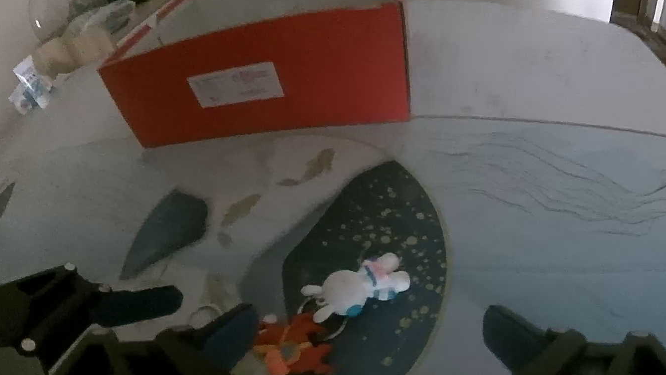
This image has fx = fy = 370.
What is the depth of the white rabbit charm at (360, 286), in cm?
20.3
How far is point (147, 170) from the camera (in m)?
0.306
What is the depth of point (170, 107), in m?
0.283
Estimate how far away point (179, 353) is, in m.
0.080
